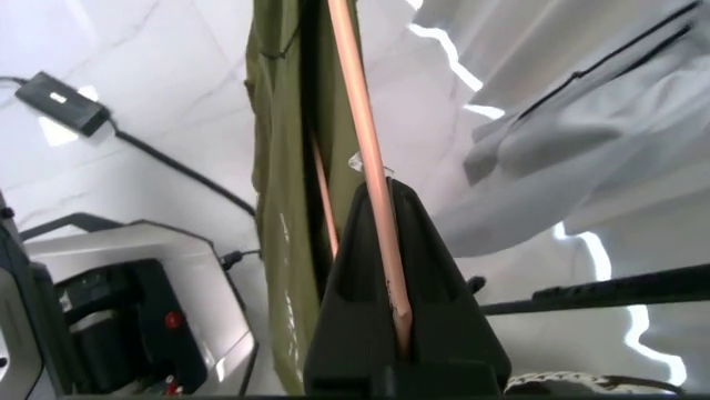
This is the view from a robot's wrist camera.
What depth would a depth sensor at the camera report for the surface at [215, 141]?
1.099 metres

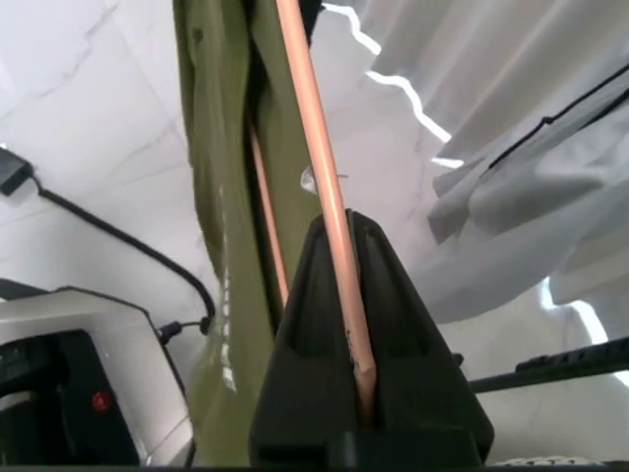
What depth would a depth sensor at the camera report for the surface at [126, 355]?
0.743 metres

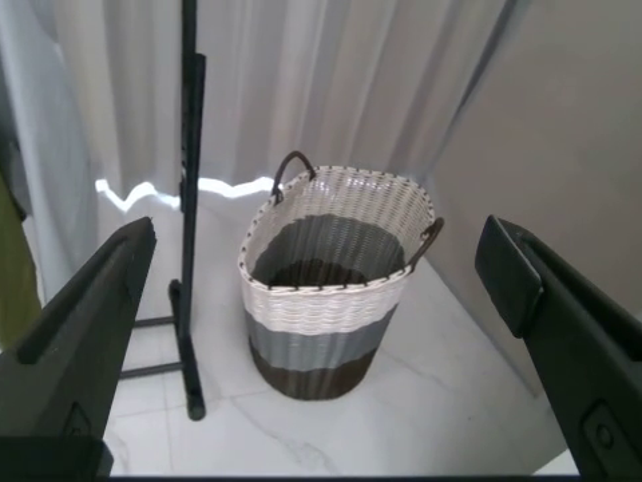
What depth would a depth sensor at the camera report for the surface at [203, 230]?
1.419 metres

